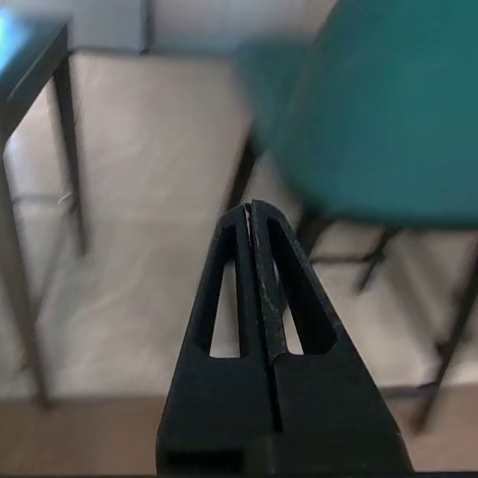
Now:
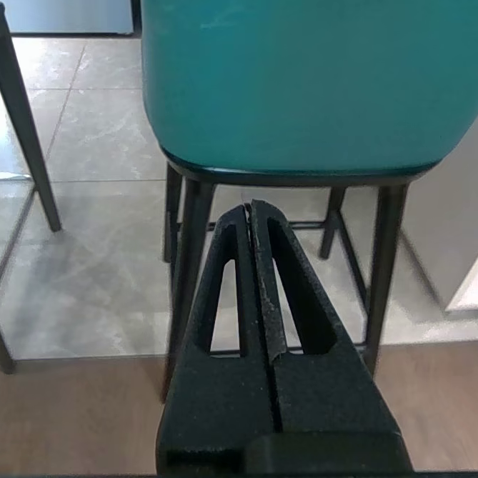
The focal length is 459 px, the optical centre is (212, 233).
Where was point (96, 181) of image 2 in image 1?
[121, 204]
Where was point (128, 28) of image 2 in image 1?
[137, 45]
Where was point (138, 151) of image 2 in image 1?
[162, 174]
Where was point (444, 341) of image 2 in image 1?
out of view
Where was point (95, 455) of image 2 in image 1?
out of view
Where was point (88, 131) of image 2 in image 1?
[108, 151]
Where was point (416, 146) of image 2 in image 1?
out of view
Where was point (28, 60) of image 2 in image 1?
hidden
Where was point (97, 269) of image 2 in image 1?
[131, 297]
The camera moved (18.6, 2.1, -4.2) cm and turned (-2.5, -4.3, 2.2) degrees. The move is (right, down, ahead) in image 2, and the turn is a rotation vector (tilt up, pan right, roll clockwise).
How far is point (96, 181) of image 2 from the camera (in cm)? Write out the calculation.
Same point in image 1: (121, 204)
Lens distortion: small
Without the rotation = (121, 204) rotated by (2.5, 4.3, -2.2) degrees = (155, 187)
Shift in x = 155 - 96 = 59 px
Pixels from centre = 155 - 212 = -57 px
Depth = (focal length * move right - pixels from centre * move ahead) / shift = (459 * 18.6 - (-57) * (-4.2)) / 59 = (8537.4 - 239.4) / 59 = 8298 / 59 = 140.6 cm
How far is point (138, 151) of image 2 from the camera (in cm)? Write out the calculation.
Same point in image 1: (162, 174)
Lens distortion: small
Without the rotation = (162, 174) rotated by (2.5, 4.3, -2.2) degrees = (194, 155)
Shift in x = 194 - 138 = 56 px
Pixels from centre = 194 - 212 = -18 px
Depth = (focal length * move right - pixels from centre * move ahead) / shift = (459 * 18.6 - (-18) * (-4.2)) / 56 = (8537.4 - 75.6) / 56 = 8461.8 / 56 = 151.1 cm
